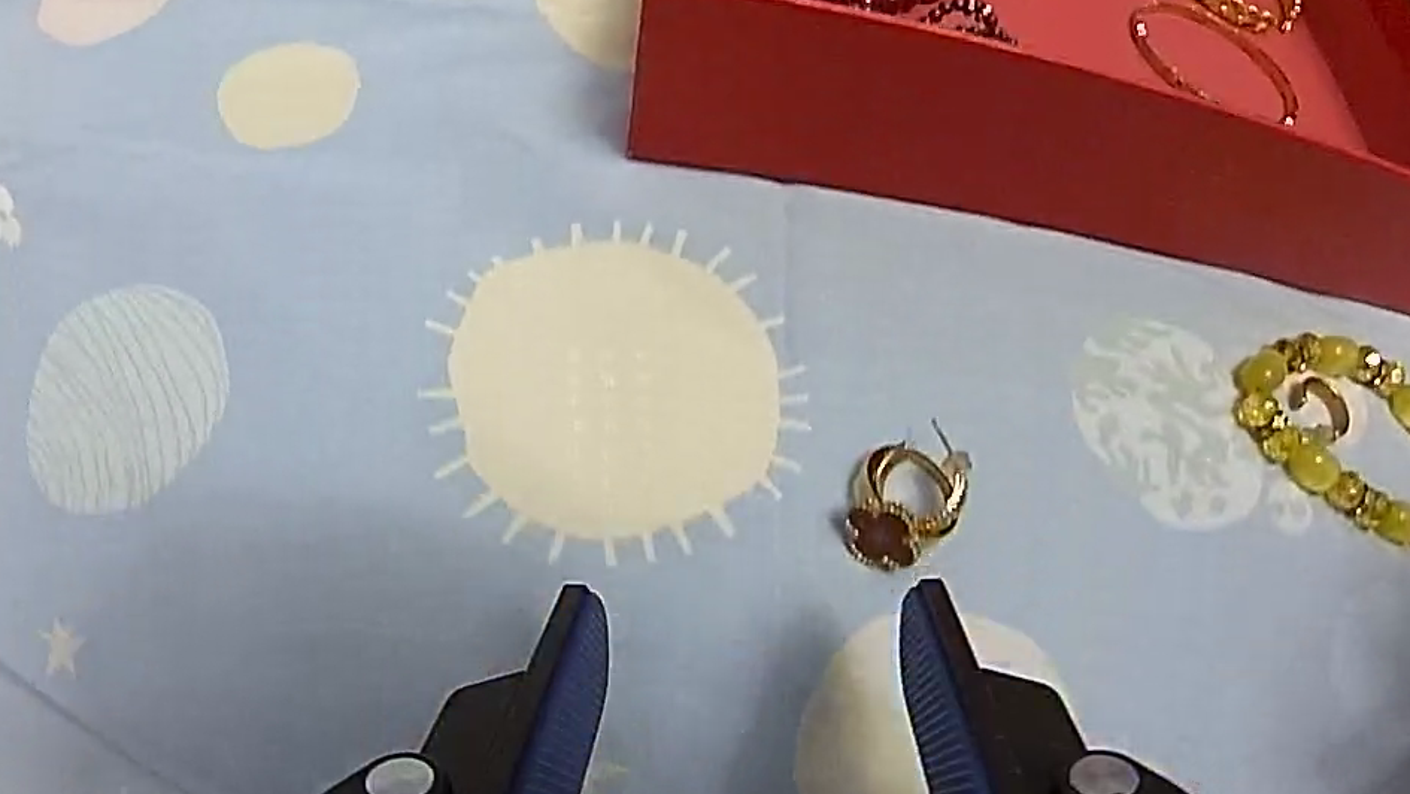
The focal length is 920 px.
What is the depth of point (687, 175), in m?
0.193
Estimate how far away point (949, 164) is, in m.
0.189
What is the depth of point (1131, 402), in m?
0.186
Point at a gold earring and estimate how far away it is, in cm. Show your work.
Pixel: (904, 508)
Endpoints: (849, 488), (960, 513)
Apparent size = √((960 − 849)² + (513 − 488)²) = 114 px
Physical size ≈ 2.1 cm
Distance from the camera = focal length × physical size ÷ apparent size = 920 × 2.1 ÷ 114 = 16.9 cm
